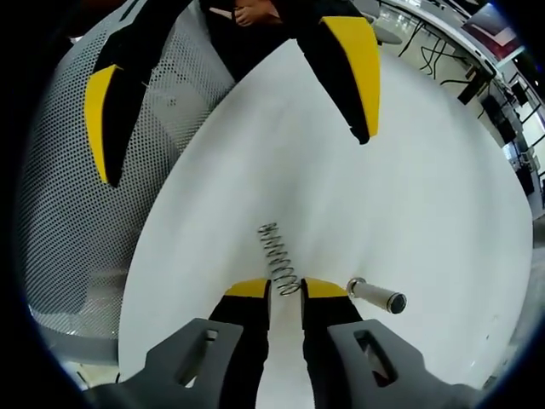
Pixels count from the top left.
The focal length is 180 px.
When the pin and the spring are compared by distance to the camera, the closer is the pin.
